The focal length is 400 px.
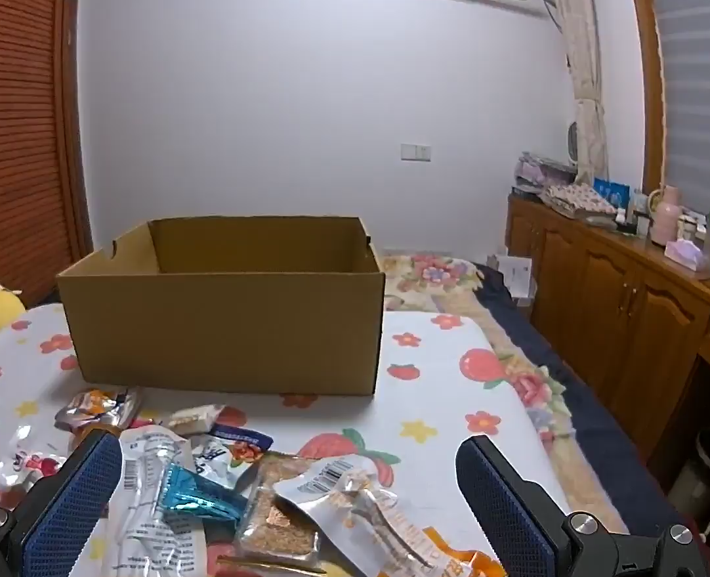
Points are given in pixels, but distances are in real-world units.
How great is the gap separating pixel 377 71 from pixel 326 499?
7.107ft

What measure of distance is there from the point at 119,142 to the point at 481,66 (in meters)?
2.113

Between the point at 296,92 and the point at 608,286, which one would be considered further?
the point at 296,92

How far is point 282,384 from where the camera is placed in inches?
14.14

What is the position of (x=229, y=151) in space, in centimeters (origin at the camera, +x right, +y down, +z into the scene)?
(-65.7, -75.6, 203.9)

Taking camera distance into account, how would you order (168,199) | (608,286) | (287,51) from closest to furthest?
(608,286) → (287,51) → (168,199)

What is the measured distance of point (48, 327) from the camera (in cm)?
44.8

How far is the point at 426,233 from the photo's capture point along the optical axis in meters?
2.317

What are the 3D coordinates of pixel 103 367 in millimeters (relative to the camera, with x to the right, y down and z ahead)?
(-248, 77, 339)

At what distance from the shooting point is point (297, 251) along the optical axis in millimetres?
543

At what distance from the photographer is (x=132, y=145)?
1947 mm

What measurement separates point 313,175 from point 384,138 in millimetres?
440

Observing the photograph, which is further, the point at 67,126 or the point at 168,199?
the point at 168,199

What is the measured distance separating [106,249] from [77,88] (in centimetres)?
217.9

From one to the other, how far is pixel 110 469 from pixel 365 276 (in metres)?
0.258

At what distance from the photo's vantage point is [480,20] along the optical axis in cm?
187.0

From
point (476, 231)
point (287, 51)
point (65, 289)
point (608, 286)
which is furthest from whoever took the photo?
point (476, 231)

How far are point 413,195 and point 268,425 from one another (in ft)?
6.721

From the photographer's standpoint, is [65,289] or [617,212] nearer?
[65,289]

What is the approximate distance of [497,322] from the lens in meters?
1.150

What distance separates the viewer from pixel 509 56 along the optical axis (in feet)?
6.399

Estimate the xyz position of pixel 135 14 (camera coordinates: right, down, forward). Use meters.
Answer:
(-1.151, -1.609, 1.653)

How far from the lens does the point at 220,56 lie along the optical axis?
1830 mm
